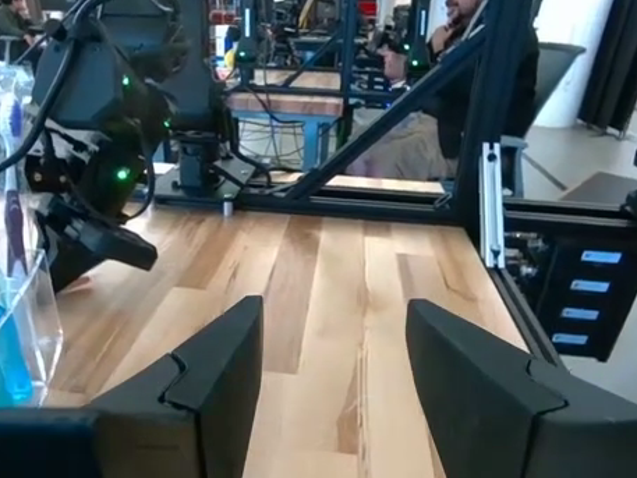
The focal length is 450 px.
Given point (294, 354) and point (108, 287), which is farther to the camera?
point (108, 287)

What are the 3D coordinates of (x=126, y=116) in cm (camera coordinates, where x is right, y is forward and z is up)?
(-14.5, 33.2, 9.2)

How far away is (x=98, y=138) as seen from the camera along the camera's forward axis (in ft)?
1.17

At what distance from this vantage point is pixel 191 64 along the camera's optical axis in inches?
21.16

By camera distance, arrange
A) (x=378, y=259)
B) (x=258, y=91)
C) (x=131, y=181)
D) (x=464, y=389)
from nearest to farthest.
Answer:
(x=464, y=389)
(x=131, y=181)
(x=378, y=259)
(x=258, y=91)

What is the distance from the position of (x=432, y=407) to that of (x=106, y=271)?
17.06 inches

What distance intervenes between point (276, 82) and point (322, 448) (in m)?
1.66

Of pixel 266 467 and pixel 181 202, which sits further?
pixel 181 202

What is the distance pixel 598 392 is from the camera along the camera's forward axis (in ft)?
0.21

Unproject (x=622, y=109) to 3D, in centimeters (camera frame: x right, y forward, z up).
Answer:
(307.2, 472.0, 131.3)

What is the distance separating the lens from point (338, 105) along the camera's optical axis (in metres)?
1.58

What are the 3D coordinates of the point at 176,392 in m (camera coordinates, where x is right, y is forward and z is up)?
(-0.020, 0.061, -0.021)

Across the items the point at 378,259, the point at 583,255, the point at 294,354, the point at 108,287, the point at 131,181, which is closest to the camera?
the point at 294,354

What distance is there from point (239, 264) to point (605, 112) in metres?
5.46

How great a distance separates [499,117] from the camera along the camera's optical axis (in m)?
0.54

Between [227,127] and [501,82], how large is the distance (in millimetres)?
338

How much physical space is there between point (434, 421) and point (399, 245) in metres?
0.46

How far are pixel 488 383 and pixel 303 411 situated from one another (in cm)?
25.3

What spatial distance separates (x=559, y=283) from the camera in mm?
614

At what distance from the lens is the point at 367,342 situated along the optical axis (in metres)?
0.37

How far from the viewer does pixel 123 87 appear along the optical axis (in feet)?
1.06

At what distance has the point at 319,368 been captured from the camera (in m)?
0.34

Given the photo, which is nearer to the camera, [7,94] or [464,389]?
[464,389]
